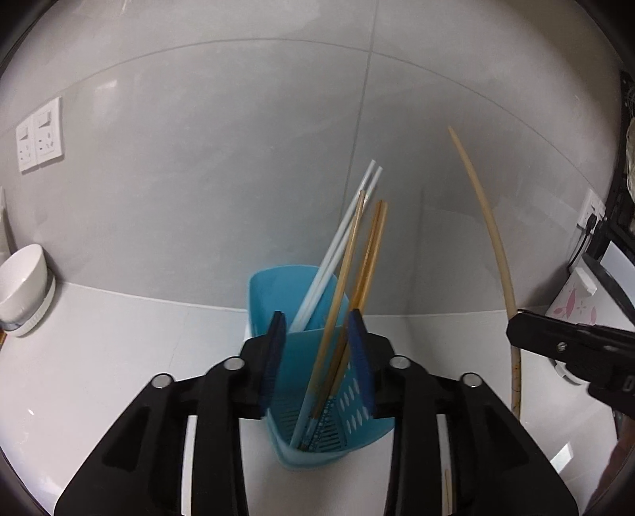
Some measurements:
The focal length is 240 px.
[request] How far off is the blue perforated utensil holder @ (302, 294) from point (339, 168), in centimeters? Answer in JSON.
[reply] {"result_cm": 13.1}
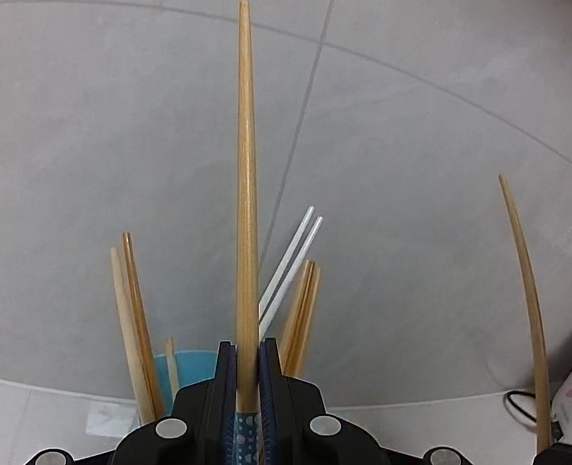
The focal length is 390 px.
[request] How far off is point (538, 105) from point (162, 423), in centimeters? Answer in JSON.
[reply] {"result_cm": 38.3}
